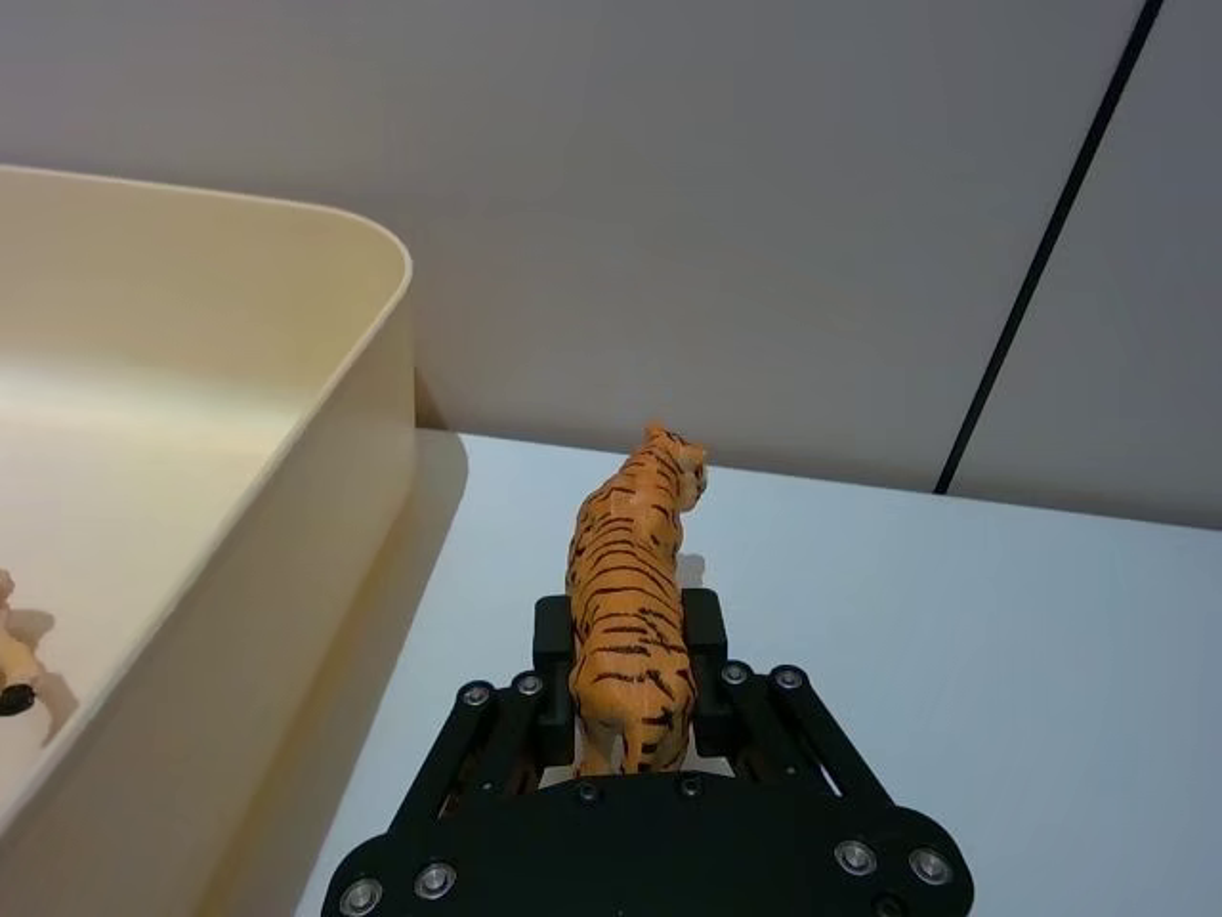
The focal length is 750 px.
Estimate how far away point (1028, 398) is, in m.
0.266
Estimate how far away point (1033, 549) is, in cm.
26.4
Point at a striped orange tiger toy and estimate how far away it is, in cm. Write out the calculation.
Position in the image: (631, 572)
Edge pixels: (568, 597), (681, 603)
Size in the image = √((681 − 568)² + (603 − 597)²) = 113 px
Real size ≈ 2.5 cm
Depth = focal length × real size / size in the image = 750 × 2.5 / 113 = 16.6 cm
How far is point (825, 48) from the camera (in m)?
0.207
